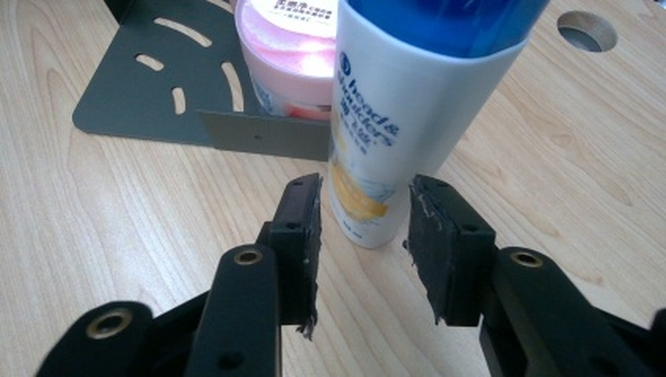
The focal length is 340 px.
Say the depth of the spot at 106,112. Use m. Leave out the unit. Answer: 0.231
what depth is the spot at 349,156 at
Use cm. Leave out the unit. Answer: 13.0
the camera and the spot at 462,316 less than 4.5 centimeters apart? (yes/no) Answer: no
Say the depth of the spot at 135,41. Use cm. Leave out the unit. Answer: 26.0
